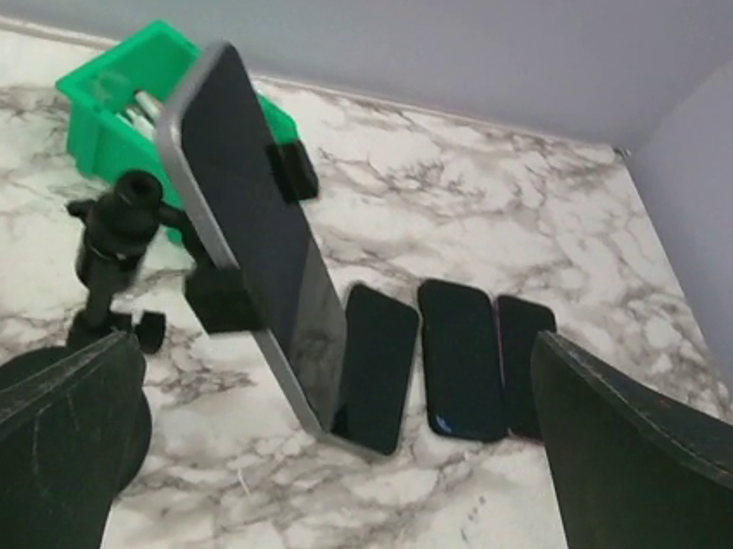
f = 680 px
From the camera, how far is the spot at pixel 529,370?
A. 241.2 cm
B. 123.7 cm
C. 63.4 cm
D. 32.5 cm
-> C. 63.4 cm
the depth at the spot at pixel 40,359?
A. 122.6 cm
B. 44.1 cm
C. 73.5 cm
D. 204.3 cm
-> B. 44.1 cm
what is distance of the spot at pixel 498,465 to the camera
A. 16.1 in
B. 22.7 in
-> B. 22.7 in
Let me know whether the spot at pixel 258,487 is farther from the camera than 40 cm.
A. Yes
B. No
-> A. Yes
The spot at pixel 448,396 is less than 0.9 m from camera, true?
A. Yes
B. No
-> A. Yes
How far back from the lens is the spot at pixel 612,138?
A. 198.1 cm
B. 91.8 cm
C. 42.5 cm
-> B. 91.8 cm
